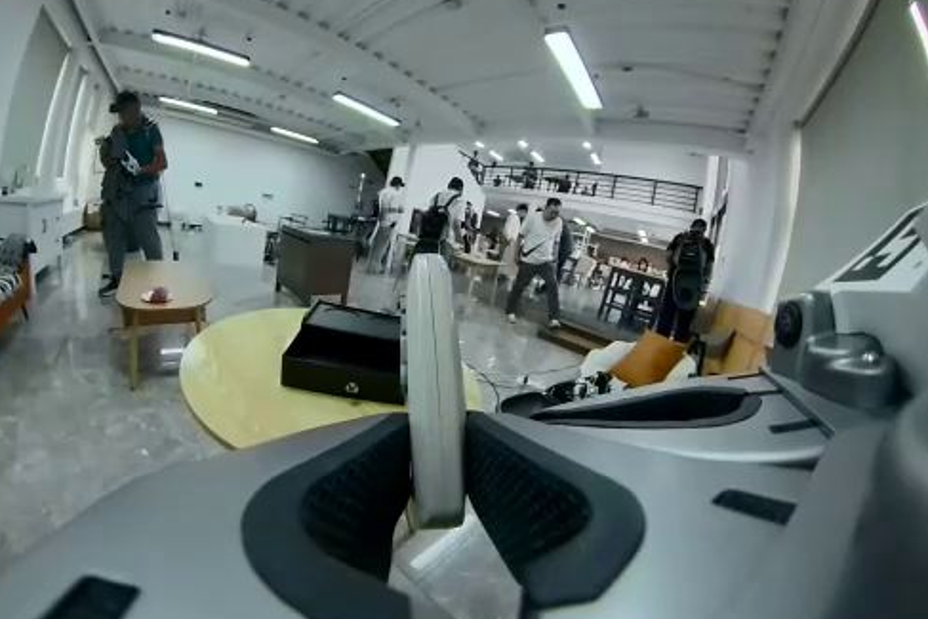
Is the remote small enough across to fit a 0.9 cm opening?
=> no
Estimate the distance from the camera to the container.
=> 61.3 cm.
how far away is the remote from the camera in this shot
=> Estimated at 10.3 cm.
